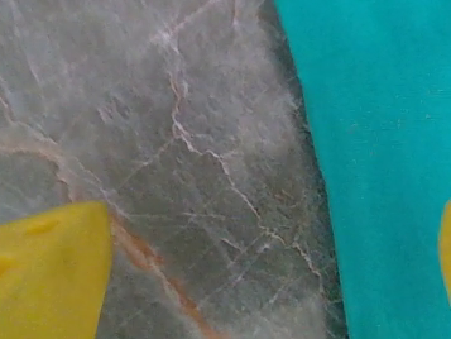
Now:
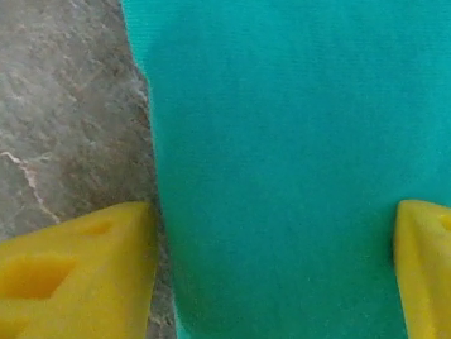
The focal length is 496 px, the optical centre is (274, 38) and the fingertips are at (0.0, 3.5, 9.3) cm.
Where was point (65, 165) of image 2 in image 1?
[247, 157]
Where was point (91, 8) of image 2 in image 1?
[257, 48]
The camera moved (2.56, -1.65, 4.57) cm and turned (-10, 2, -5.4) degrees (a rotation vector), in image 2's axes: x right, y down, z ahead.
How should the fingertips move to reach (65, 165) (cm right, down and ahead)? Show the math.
In image 1: (247, 157)
Lens distortion: small
Without the rotation = (247, 157) rotated by (10, -2, 5.4) degrees = (224, 65)
Disparity in x = 224 - 65 = 159 px
Pixels from centre = 224 - 274 = -50 px
Depth = (focal length * move right - pixels from centre * move ahead) / disparity = (496 * 2.56 - (-50) * 4.57) / 159 = (1269.76 - (-228.5)) / 159 = 1498.26 / 159 = 9.4 cm
Right of the camera = (x - centre x) * depth / focal length = (65 - 274) * 9.4 / 496 = -4.0 cm
Down from the camera = (y - centre y) * depth / focal length = (165 - 38) * 9.4 / 496 = 2.4 cm
Offset = (right, down, depth) - fingertips = (-4.0, 2.4, 9.4) - (0.0, 3.5, 9.3) = (-4.0, -1.1, 0.1) cm
Between the fingers? maybe
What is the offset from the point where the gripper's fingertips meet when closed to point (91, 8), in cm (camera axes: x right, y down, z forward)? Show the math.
In image 1: (257, 48)
Lens distortion: small
Without the rotation = (257, 48) rotated by (10, -2, 5.4) degrees = (243, -42)
Disparity in x = 243 - 91 = 152 px
Pixels from centre = 243 - 274 = -31 px
Depth = (focal length * move right - pixels from centre * move ahead) / disparity = (496 * 2.56 - (-31) * 4.57) / 152 = (1269.76 - (-141.67)) / 152 = 1411.43 / 152 = 9.3 cm
Right of the camera = (x - centre x) * depth / focal length = (91 - 274) * 9.3 / 496 = -3.4 cm
Down from the camera = (y - centre y) * depth / focal length = (8 - 38) * 9.3 / 496 = -0.6 cm
Offset = (right, down, depth) - fingertips = (-3.4, -0.6, 9.3) - (0.0, 3.5, 9.3) = (-3.4, -4.1, 0.0) cm
Between the fingers? no
